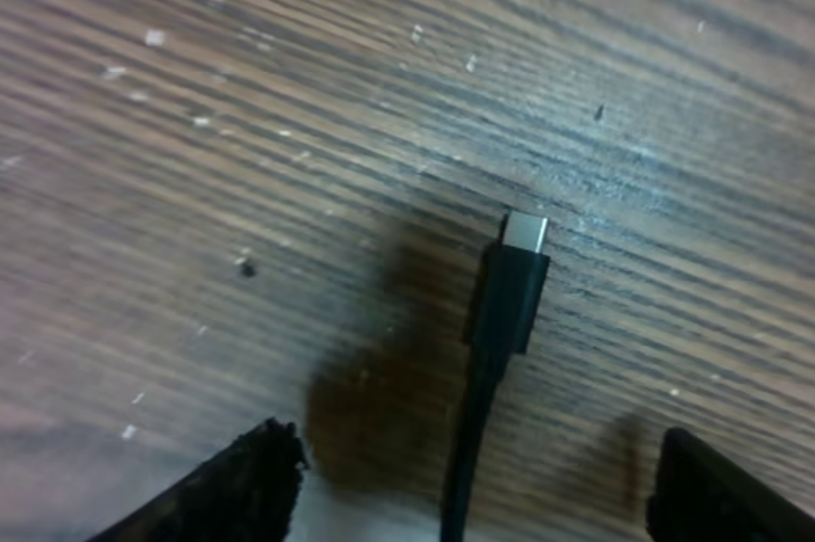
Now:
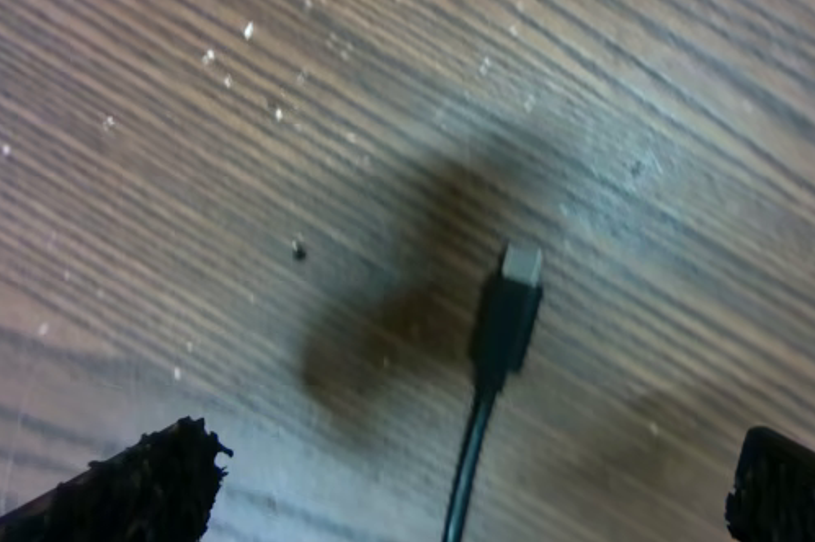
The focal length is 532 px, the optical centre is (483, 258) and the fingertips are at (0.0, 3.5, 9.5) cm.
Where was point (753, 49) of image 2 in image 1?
out of view
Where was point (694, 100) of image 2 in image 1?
[643, 31]
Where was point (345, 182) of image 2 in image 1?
[286, 181]
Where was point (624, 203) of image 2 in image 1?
[592, 151]
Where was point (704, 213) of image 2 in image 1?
[679, 146]
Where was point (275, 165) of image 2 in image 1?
[205, 177]
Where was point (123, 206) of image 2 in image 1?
[37, 254]
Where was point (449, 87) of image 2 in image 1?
[382, 60]
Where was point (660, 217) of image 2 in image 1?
[634, 159]
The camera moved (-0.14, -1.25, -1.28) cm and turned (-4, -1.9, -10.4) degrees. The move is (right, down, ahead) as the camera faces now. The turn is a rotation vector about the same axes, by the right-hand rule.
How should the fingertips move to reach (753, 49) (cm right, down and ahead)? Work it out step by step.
In image 1: out of view, so can't triangulate
Depth ≈ 11.9 cm
Right of the camera = (x − centre x) × depth ÷ focal length = (753 − 483) × 11.9 ÷ 532 = 6.0 cm
Down from the camera = (y − centre y) × depth ÷ focal length = (49 − 258) × 11.9 ÷ 532 = -4.7 cm
Offset = (right, down, depth) − fingertips = (6.0, -4.7, 11.9) − (0.0, 3.5, 9.5) = (6.0, -8.2, 2.4) cm
Between the fingers? no
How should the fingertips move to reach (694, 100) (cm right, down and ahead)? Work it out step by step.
In image 1: (643, 31)
Lens distortion: small
Corrected for the turn = (643, 31) rotated by (4, 1.9, 10.4) degrees = (711, 19)
Disparity in y = 19 − 100 = -81 px
Pixels from centre = 19 − 258 = -239 px
Depth = (focal length × move down − pixels from centre × move ahead) ÷ disparity = (532 × (-1.25) − (-239) × (-1.28)) ÷ (-81) = (-665 − 305.92) ÷ (-81) = -970.92 ÷ (-81) = 12.0 cm
Right of the camera = (x − centre x) × depth ÷ focal length = (694 − 483) × 12.0 ÷ 532 = 4.8 cm
Down from the camera = (y − centre y) × depth ÷ focal length = (100 − 258) × 12.0 ÷ 532 = -3.6 cm
Offset = (right, down, depth) − fingertips = (4.8, -3.6, 12.0) − (0.0, 3.5, 9.5) = (4.8, -7.1, 2.5) cm
Between the fingers? no
